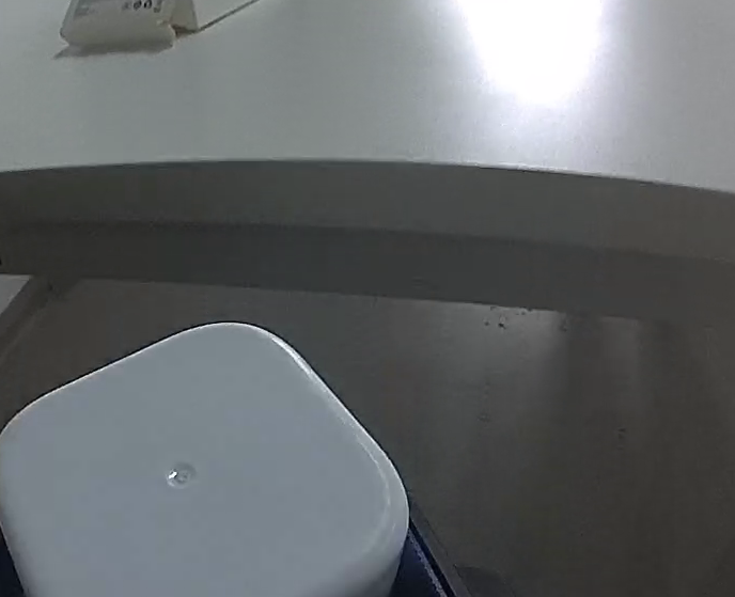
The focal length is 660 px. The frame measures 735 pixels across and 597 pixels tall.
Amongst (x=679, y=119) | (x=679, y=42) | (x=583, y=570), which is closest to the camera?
(x=679, y=119)

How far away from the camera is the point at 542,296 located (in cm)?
19.0

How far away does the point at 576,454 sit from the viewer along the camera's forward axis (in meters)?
0.898

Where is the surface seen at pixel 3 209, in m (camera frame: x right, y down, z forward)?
(-0.123, -0.033, 0.199)

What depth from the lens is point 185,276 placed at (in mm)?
208

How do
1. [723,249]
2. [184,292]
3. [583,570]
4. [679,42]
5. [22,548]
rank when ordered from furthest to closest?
[184,292], [583,570], [679,42], [723,249], [22,548]

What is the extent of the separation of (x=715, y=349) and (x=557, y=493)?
0.441m

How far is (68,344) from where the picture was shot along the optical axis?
1132 millimetres

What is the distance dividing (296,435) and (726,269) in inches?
5.50

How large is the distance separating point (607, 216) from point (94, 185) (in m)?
0.151

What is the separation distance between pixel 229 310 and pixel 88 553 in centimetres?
112.9

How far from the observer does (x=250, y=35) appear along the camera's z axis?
0.904 feet

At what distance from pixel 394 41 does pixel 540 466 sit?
75.4 centimetres

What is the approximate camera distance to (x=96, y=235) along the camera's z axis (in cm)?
20.1

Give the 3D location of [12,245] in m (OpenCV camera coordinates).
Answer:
(-0.124, -0.021, 0.207)

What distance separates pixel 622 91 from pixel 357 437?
170mm

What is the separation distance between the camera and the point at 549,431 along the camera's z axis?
934mm

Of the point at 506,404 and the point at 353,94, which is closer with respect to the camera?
the point at 353,94

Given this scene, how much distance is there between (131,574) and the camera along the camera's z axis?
0.074 meters

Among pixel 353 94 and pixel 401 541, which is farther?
pixel 353 94

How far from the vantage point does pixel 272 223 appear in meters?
0.188

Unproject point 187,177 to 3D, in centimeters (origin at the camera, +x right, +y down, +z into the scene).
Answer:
(-5.1, -3.6, 18.4)
